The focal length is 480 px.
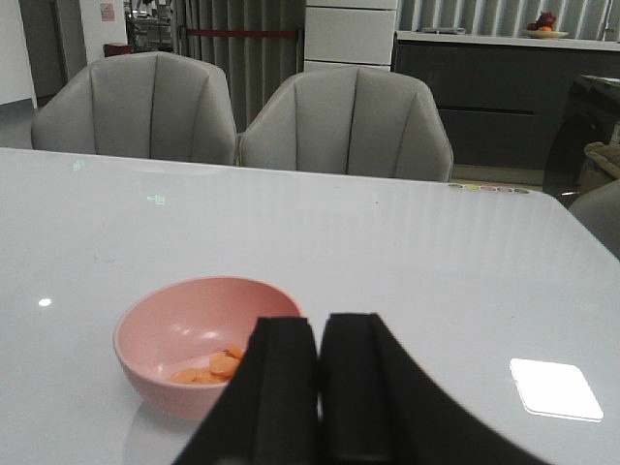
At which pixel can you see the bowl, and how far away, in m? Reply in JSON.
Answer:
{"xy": [185, 335], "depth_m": 0.392}

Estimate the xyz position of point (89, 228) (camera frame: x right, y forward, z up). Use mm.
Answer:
(-284, 628, -9)

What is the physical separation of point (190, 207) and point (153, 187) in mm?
113

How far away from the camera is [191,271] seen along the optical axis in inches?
21.04

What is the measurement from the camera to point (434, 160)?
102.9 cm

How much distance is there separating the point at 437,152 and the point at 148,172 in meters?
0.59

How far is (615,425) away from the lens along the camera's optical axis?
13.92 inches

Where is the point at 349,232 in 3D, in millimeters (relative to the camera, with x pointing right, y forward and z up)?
(57, 649, -16)

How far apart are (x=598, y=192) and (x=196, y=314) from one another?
2.171 ft

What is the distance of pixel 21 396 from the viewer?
0.35 metres

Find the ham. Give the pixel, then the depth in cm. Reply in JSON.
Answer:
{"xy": [212, 366], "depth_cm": 37.0}

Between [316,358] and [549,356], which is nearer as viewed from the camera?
[316,358]

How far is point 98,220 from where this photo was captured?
652 mm

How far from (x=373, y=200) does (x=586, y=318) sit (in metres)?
0.36

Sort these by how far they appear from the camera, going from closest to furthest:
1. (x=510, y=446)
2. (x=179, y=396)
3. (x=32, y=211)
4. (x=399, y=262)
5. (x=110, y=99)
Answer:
(x=510, y=446) → (x=179, y=396) → (x=399, y=262) → (x=32, y=211) → (x=110, y=99)

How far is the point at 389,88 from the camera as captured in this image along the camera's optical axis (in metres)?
1.12

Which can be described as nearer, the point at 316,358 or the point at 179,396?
the point at 316,358

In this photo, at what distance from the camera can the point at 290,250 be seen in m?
0.59

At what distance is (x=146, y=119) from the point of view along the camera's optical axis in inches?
47.81
